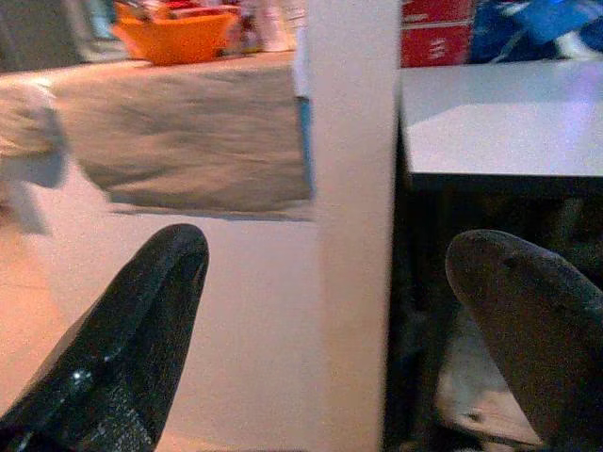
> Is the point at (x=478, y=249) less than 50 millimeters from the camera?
no
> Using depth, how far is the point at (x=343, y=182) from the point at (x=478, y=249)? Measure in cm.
37.8 centimeters
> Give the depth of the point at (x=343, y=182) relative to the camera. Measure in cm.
46.4 centimeters
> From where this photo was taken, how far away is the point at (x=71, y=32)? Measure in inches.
33.5 inches
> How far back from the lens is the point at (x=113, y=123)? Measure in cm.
49.5 centimeters
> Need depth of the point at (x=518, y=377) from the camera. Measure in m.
0.078 meters
